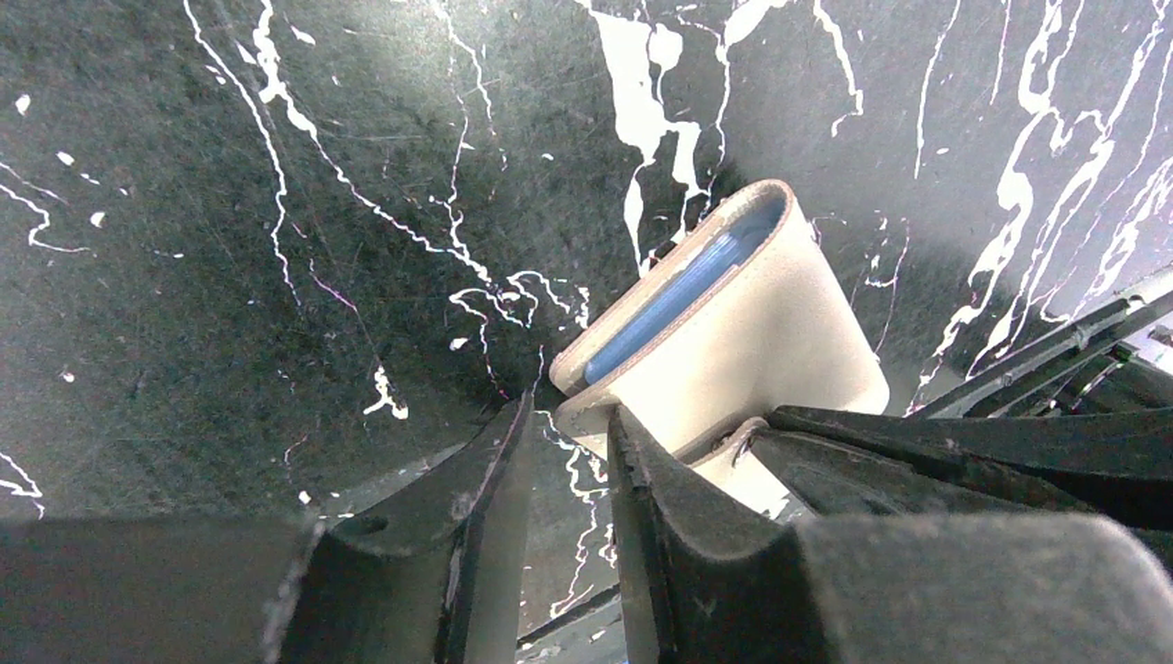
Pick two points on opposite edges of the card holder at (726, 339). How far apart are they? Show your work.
True size ≈ 8.1 cm
Edges: (557, 427), (838, 287)
Apparent size = √((838 - 557)² + (427 - 287)²) = 314 px
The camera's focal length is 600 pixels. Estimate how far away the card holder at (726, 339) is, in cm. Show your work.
Depth = focal length × true size / apparent size = 600 × 8.1 / 314 = 15.5 cm
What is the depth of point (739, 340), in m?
0.15
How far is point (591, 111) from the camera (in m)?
0.12
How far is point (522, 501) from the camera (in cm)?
13.0
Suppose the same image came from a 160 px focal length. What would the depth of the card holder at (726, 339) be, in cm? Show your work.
Depth = focal length × true size / apparent size = 160 × 8.1 / 314 = 4.1 cm
